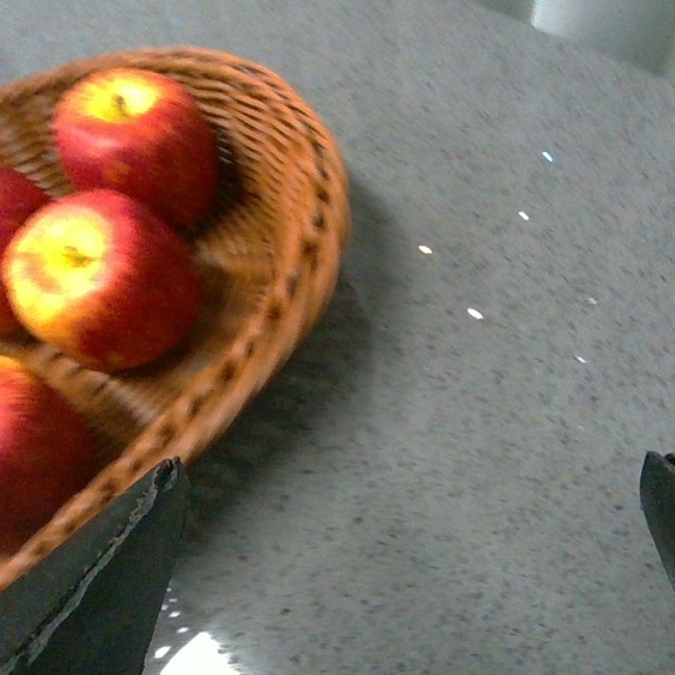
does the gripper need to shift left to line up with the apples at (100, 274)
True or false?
true

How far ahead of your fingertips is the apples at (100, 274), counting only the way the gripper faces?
0.121 m

